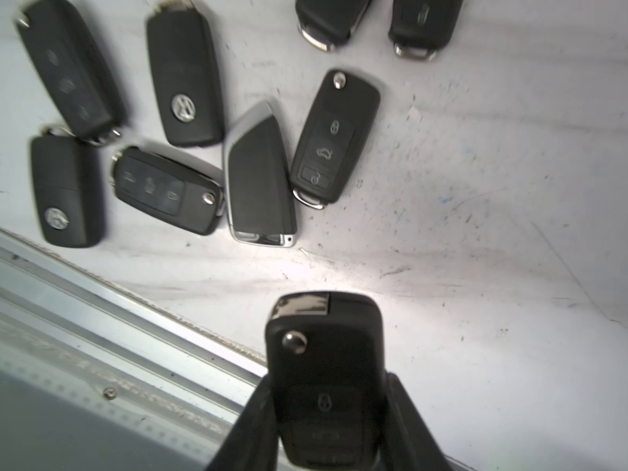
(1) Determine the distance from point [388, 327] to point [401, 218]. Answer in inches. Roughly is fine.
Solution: Roughly 3 inches
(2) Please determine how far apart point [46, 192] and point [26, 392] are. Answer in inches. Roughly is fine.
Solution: Roughly 6 inches
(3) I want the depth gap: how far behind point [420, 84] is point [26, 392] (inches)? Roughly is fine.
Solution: Roughly 3 inches
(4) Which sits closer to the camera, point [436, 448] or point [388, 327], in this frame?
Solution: Point [436, 448]
